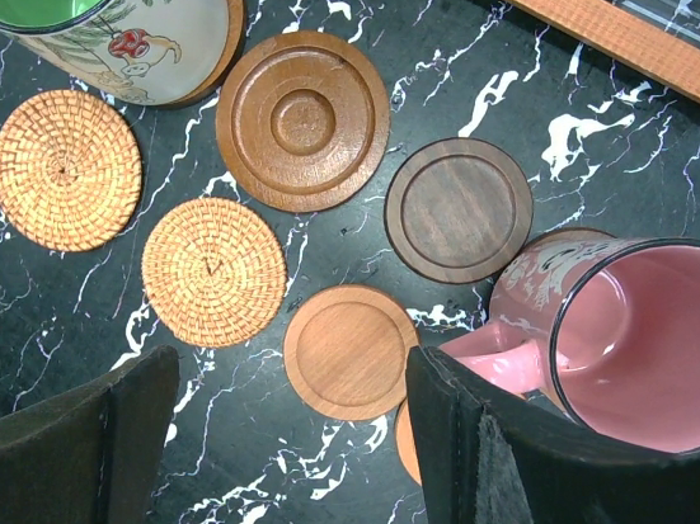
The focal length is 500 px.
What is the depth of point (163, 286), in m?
0.333
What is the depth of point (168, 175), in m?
0.331
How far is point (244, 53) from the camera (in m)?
0.317
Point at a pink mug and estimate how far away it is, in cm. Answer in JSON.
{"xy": [610, 325], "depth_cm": 30.3}
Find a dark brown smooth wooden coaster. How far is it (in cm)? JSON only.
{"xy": [301, 114], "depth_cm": 31.1}
